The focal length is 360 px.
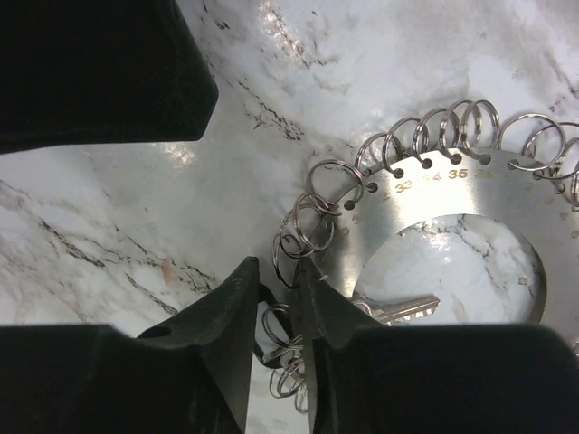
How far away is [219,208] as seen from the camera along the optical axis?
148 millimetres

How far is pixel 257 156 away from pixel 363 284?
7.4 cm

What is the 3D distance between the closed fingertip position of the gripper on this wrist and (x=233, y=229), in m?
0.024

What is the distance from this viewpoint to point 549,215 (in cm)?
15.0

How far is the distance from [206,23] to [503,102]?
11.7 cm

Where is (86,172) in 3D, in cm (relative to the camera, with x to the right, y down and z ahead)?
(-8.2, -1.9, 14.1)

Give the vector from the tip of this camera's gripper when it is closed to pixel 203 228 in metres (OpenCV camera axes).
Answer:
(-0.031, -0.016, 0.001)

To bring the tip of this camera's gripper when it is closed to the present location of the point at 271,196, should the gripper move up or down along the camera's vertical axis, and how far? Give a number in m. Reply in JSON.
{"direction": "up", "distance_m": 0.029}

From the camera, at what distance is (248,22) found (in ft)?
0.415

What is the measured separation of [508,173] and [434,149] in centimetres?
3.3

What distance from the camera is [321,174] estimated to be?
0.145 metres

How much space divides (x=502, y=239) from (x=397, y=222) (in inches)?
1.97

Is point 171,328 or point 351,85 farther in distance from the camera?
point 351,85

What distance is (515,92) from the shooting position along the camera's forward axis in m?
0.137

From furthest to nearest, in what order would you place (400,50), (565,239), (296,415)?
(296,415)
(565,239)
(400,50)

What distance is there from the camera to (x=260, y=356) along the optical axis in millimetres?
169

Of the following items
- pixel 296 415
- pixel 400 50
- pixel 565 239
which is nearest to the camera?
pixel 400 50

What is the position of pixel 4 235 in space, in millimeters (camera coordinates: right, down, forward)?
(-121, 7, 148)

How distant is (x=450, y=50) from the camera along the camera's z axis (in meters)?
0.132

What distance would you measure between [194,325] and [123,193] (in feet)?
0.285

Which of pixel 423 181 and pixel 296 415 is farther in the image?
pixel 296 415

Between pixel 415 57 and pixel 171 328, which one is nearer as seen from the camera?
pixel 171 328

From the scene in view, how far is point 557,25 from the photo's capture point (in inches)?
5.15

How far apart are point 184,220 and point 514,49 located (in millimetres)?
145

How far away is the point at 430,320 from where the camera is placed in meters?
0.167

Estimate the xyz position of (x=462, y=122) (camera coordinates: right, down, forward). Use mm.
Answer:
(68, -38, 140)

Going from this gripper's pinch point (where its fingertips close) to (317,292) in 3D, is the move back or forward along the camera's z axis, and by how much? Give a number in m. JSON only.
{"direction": "back", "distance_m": 0.046}
